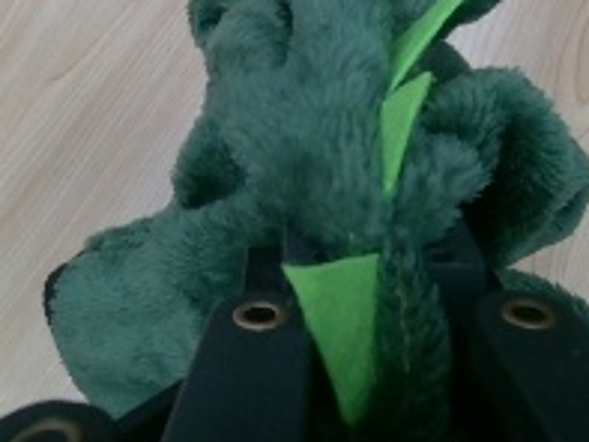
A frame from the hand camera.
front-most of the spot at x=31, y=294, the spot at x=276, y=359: The spot at x=276, y=359
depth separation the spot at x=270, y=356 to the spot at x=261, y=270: 0.025 m
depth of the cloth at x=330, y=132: 0.086 m
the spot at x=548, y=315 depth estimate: 0.073 m
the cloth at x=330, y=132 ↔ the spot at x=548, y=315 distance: 0.035 m
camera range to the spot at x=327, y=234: 0.085 m
